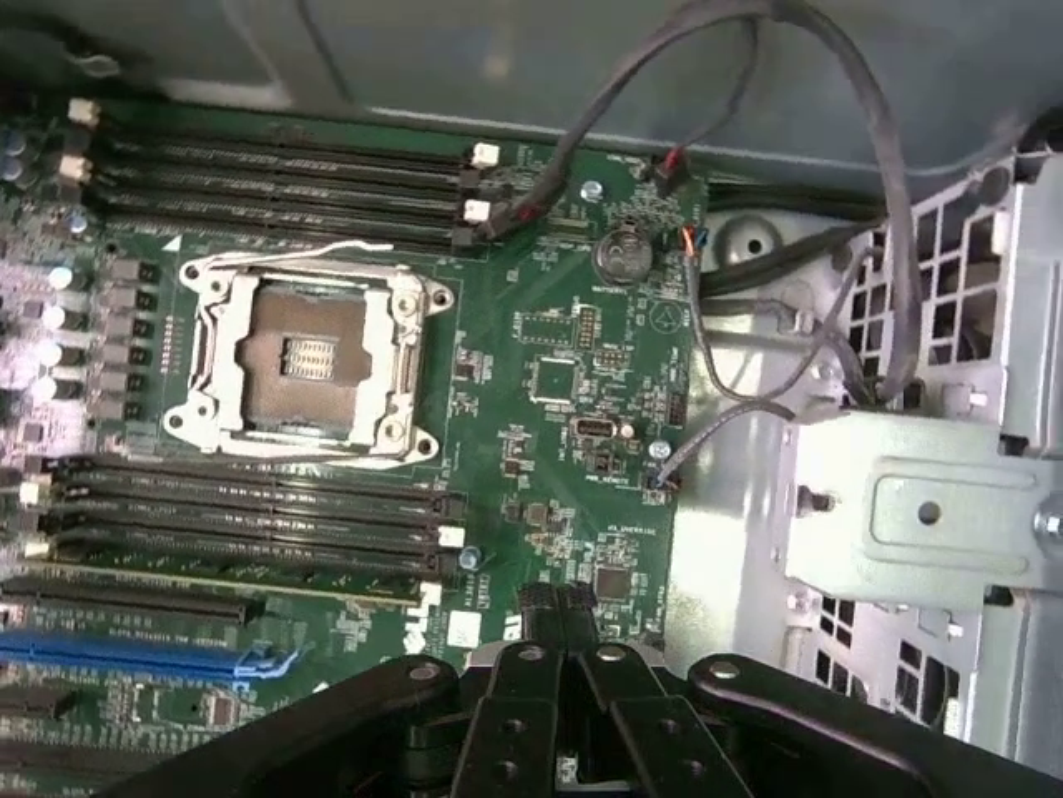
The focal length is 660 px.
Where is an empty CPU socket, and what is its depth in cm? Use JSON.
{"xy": [311, 358], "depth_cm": 24.4}
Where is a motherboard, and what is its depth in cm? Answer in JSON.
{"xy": [548, 368], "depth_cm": 24.8}
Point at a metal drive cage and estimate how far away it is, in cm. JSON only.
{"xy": [930, 499], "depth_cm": 17.0}
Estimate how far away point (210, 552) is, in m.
0.242
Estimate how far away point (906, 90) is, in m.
0.189
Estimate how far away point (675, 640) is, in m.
0.248
